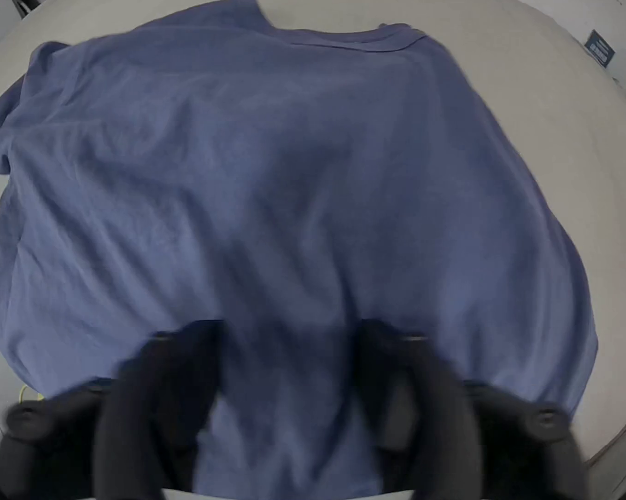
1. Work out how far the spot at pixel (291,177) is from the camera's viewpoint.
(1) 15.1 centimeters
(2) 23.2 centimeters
(1)
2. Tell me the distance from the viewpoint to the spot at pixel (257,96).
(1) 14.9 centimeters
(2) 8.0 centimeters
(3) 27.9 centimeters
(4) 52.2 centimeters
(1)
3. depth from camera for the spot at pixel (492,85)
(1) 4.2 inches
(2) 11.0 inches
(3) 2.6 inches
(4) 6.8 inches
(4)
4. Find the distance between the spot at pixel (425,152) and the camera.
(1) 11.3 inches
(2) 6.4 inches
(2)
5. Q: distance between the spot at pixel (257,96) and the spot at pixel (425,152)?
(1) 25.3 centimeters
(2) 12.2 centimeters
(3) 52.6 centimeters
(2)
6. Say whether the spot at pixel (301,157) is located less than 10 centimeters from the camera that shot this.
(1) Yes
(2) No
(2)
